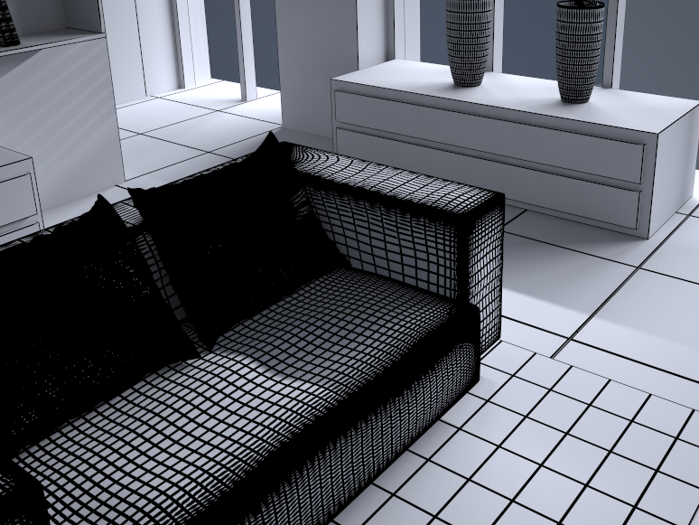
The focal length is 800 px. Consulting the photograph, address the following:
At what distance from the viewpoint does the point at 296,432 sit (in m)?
1.72

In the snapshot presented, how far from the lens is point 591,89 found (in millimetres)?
3370

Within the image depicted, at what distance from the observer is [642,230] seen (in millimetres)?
3190

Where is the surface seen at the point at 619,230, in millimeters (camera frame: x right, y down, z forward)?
(1117, -128, 3254)

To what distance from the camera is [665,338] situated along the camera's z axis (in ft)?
8.35

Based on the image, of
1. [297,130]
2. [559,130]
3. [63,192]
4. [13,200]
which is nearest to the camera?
[13,200]

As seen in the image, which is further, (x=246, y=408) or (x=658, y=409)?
(x=658, y=409)

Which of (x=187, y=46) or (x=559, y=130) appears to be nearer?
(x=559, y=130)

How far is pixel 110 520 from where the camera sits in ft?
5.04

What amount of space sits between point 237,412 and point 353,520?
1.27 feet

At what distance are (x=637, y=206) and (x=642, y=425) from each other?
1220 mm

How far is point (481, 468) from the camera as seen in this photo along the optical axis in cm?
206

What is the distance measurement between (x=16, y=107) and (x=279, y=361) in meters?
2.15

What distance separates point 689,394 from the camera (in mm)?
2289

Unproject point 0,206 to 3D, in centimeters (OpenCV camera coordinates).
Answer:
(-125, -21, 292)

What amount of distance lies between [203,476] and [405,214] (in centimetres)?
90

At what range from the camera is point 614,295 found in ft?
9.20

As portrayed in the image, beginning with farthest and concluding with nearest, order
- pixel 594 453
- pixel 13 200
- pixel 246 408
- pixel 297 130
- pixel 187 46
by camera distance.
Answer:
pixel 187 46, pixel 297 130, pixel 13 200, pixel 594 453, pixel 246 408

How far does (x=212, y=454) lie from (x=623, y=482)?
100 cm

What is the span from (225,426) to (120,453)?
213 millimetres

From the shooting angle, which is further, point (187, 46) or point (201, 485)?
point (187, 46)

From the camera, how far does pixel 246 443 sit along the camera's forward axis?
170 cm

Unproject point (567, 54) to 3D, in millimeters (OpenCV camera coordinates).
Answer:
(934, -883, 3289)
